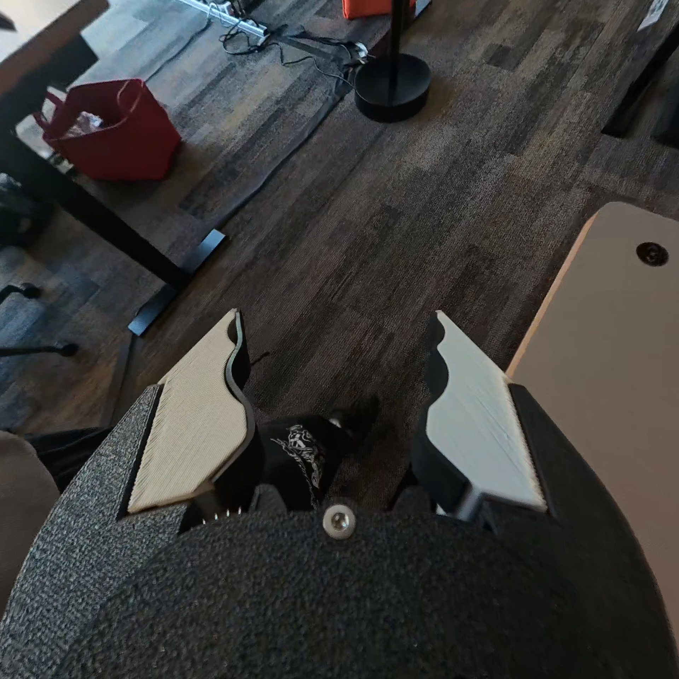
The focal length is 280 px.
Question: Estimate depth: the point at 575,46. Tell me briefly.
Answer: Close to 56.2 inches.

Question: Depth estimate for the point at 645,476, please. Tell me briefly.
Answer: Its depth is about 11.7 inches.

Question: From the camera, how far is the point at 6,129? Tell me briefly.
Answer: Roughly 23.8 inches.

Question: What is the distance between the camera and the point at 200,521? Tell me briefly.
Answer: Somewhere near 2.4 inches.

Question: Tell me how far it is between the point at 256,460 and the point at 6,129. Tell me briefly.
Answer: It comes to 38.9 inches.

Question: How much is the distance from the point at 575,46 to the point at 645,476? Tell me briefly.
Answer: About 84.6 inches, straight-line.

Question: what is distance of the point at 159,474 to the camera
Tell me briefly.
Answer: It's about 2.5 inches away.

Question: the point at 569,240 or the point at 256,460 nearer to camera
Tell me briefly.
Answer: The point at 256,460 is closer to the camera.

